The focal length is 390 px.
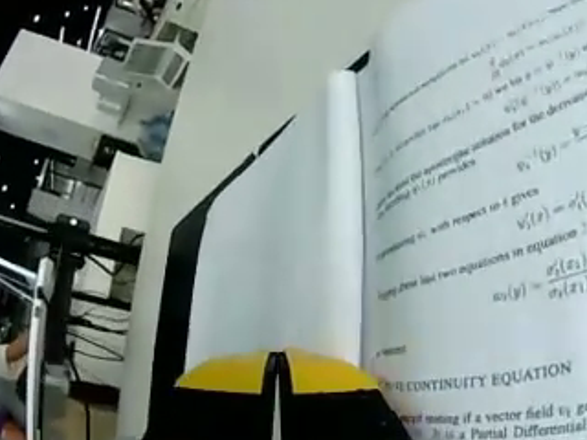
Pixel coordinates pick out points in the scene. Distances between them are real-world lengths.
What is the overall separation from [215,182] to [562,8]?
276mm

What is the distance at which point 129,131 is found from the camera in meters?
3.851

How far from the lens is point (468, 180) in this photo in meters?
0.090

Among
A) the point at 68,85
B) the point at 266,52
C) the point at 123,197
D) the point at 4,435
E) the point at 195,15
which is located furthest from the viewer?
the point at 68,85

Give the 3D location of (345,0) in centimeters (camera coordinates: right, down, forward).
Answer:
(3.2, -12.7, 19.9)

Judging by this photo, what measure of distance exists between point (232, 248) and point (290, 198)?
0.236 ft

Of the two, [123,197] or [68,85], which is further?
[68,85]

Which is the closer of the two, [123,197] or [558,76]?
[558,76]

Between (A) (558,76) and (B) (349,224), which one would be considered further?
(B) (349,224)

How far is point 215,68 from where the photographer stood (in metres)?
0.443

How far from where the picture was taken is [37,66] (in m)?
3.493

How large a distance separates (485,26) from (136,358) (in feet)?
1.489

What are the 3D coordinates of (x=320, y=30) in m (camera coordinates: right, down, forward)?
(0.018, -0.117, 0.219)

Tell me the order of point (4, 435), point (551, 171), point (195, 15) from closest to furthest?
point (551, 171)
point (4, 435)
point (195, 15)

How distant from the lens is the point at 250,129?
0.274 meters

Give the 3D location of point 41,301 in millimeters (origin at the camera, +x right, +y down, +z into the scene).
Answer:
(-303, 107, 392)

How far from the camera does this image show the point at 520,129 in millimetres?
80

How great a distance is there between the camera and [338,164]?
0.143 m

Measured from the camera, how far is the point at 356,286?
11.9 centimetres

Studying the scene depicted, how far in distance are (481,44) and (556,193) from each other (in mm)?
51

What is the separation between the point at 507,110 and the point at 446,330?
0.056 meters

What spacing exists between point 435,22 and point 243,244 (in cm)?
15.4

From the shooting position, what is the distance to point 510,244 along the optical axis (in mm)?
77
